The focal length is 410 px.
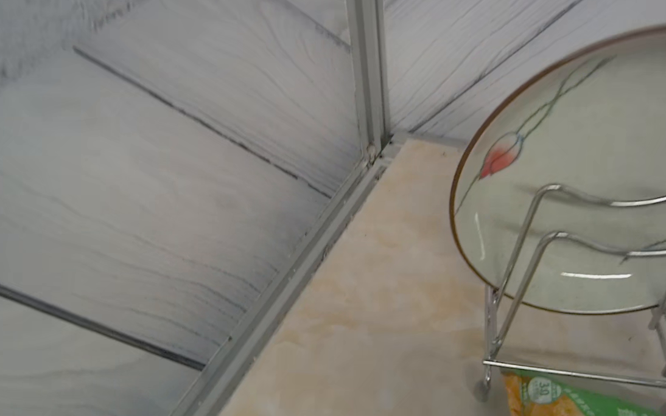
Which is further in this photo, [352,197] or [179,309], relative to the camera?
[352,197]

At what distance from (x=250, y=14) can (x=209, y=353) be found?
277 mm

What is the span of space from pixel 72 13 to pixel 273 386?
0.260m

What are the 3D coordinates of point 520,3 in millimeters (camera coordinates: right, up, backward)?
(166, 167, -382)

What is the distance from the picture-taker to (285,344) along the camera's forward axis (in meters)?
0.326

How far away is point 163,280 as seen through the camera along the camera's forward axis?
32.1cm

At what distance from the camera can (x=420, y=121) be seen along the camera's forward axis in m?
0.501

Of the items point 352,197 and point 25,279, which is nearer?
point 25,279

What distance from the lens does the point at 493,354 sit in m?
0.270

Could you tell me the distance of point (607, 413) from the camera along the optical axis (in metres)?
0.228

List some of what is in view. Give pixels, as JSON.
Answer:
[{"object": "wire rack", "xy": [585, 374]}]

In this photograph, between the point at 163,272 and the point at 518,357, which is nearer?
the point at 518,357

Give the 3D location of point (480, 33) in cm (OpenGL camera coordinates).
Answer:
(14.1, 15.3, -41.1)

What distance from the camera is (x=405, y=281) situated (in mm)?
355

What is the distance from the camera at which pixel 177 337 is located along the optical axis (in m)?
0.334

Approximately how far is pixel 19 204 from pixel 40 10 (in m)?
0.100

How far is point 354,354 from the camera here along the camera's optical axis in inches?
12.18

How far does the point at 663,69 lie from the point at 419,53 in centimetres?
29.3
